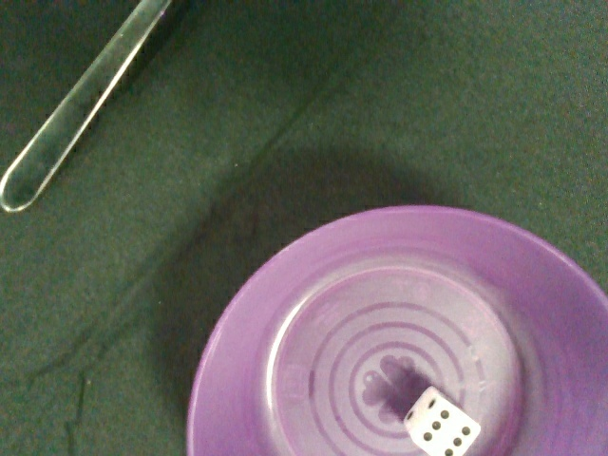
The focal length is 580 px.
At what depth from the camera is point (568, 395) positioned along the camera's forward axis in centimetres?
17.6

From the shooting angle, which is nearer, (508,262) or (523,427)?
(508,262)

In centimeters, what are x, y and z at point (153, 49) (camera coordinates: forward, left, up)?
(19.6, 5.1, 6.0)

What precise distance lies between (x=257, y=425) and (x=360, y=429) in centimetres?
3.4

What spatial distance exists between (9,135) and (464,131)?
15.3 centimetres

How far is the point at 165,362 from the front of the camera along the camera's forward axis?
7.73 inches

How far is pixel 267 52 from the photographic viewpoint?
195 mm

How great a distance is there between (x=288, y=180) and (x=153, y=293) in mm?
60

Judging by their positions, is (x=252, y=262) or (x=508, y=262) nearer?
(x=508, y=262)

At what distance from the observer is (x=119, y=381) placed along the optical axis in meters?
0.20

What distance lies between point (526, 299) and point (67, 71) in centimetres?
16.7

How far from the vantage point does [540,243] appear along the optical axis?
0.15 meters

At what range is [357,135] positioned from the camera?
194 millimetres

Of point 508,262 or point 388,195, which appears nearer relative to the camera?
point 508,262

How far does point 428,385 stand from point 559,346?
43 mm

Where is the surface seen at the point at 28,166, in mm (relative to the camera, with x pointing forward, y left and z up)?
(198, 94, 21)

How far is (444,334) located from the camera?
192 mm

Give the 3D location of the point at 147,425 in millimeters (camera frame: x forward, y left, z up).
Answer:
(197, 53, -66)

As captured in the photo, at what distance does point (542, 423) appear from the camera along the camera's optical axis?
0.607 ft

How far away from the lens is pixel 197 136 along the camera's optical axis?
196 mm

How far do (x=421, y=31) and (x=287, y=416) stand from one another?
0.14 meters
